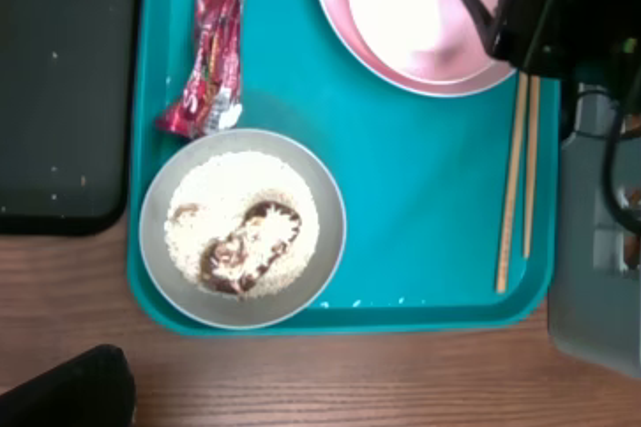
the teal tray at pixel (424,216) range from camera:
428 millimeters
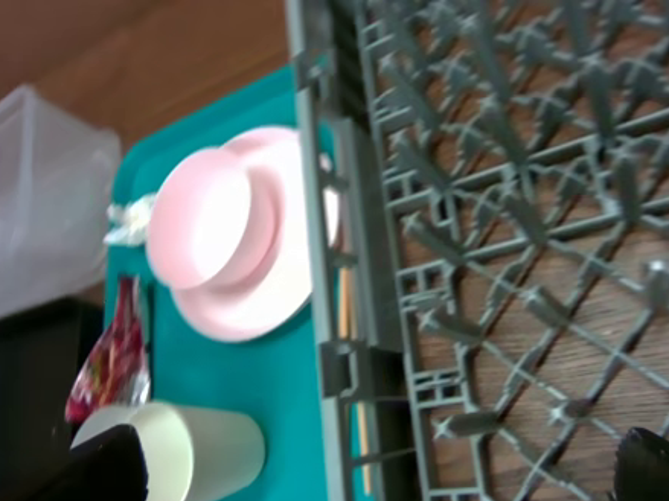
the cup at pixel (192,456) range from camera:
309 millimeters
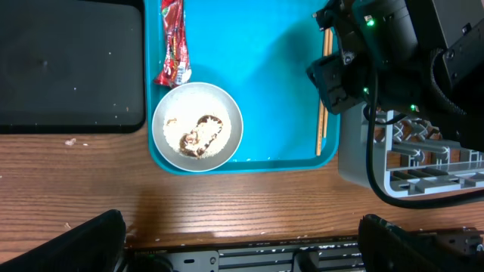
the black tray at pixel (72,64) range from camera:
326 millimeters
